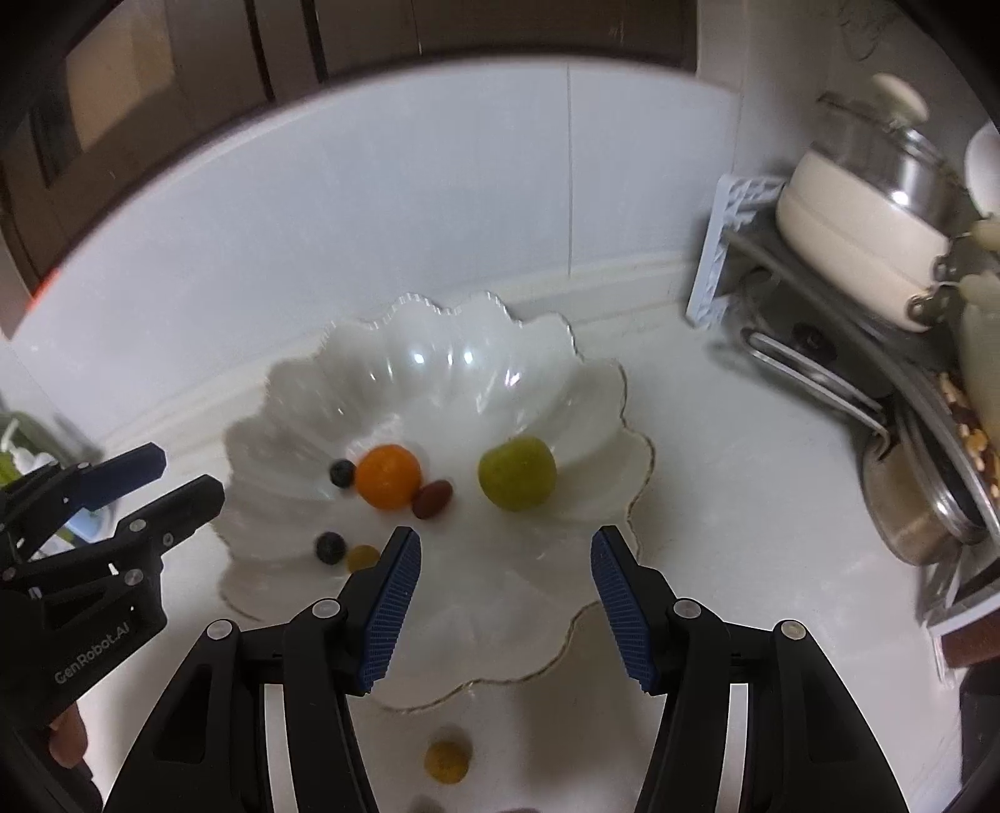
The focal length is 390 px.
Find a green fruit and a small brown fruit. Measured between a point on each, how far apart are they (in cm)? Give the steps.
Green fruit: pixel (517, 474), depth ~ 22.3 cm
Small brown fruit: pixel (433, 499), depth ~ 24.7 cm
Difference across the image ~ 5.8 cm
Depth difference = 24.7 - 22.3 = 2.4 cm
Total distance = sqrt(difference across the image**2 + depth difference**2) = sqrt(5.8**2 + 2.4**2) = 6.3 cm
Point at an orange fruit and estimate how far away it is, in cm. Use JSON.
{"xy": [388, 476], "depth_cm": 23.8}
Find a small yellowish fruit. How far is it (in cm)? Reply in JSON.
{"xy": [363, 557], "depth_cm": 22.1}
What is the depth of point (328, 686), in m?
0.052
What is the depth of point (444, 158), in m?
0.223
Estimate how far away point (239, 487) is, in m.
0.223
